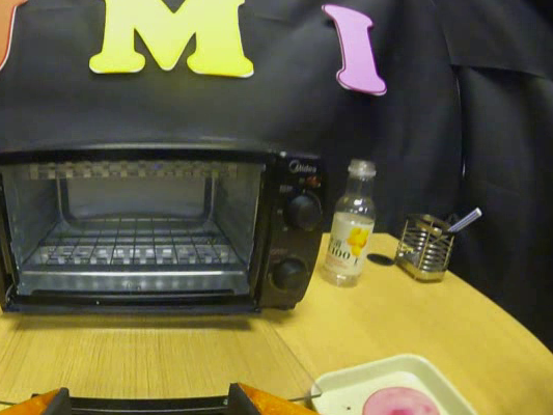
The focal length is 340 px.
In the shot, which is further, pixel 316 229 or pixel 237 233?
pixel 237 233

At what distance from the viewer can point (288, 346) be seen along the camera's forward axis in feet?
0.993

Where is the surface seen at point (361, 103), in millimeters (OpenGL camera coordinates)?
(229, 288, -774)

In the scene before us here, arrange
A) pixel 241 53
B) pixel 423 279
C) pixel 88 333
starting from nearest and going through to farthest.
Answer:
pixel 88 333, pixel 423 279, pixel 241 53

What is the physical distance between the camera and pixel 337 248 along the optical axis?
43.8 cm

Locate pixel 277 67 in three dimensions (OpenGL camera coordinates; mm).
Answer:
(29, 346, -682)

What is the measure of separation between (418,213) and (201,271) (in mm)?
789

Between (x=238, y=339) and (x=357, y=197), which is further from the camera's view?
(x=357, y=197)

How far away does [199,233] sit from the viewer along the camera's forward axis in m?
0.454

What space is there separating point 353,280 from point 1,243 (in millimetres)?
433

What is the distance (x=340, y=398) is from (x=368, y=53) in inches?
32.66

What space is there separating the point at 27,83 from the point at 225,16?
45.0 centimetres

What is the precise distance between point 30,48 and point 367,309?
0.778 m

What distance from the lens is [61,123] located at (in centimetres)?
51.9

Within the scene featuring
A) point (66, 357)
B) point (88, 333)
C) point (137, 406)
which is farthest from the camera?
point (88, 333)

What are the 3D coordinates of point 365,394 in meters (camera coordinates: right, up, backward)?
(0.096, -0.175, -0.246)

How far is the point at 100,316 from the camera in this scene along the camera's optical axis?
0.287 m

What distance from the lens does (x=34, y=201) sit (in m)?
0.304

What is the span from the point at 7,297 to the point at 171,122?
0.482 metres

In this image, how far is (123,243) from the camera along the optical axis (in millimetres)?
390

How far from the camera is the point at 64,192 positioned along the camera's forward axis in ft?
1.357

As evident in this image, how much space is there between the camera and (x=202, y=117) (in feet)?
2.087

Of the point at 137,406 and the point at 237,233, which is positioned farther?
the point at 237,233
